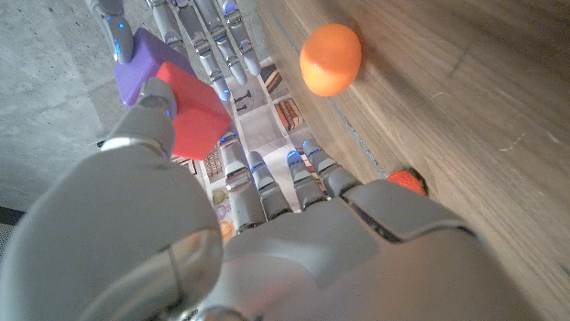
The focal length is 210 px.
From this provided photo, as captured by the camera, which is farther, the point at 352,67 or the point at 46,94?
the point at 46,94

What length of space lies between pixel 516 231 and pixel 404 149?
110 millimetres

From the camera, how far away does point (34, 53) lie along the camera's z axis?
0.63m

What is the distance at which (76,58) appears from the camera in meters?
0.68

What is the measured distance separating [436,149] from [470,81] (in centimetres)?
6.6

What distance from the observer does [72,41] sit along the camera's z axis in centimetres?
64.9

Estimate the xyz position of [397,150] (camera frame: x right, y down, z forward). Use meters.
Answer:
(0.138, -0.011, 0.259)

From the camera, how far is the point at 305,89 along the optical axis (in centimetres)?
56.0

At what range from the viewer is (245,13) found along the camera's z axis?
77.5 centimetres

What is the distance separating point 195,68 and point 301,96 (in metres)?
0.51

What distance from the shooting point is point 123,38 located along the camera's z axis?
13.5cm

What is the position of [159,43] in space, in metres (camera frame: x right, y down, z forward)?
(-0.095, -0.081, 0.154)

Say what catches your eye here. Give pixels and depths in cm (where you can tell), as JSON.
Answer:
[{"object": "red block", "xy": [195, 111]}, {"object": "purple block", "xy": [139, 70], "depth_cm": 13.6}]

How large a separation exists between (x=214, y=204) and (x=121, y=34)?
55.8 cm

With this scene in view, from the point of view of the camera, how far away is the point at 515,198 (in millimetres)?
147

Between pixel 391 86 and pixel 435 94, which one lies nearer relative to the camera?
pixel 435 94

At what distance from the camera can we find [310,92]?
52.2cm

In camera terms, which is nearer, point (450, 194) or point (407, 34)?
point (407, 34)
